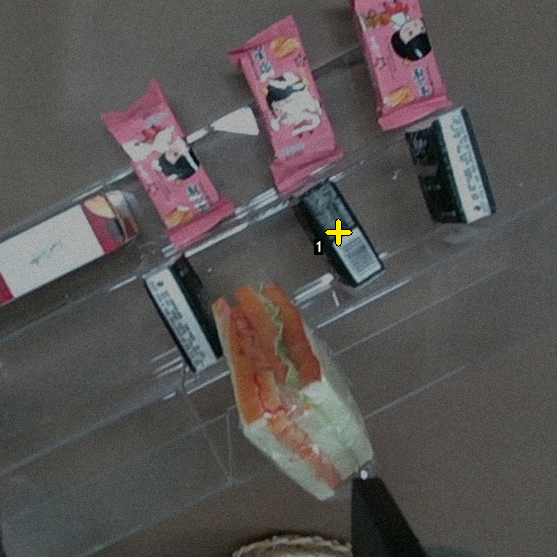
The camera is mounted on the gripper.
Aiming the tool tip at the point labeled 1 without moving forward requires 8.7 centimetres right and 5.0 centimetres up.
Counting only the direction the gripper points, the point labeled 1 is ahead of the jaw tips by 25.5 centimetres.
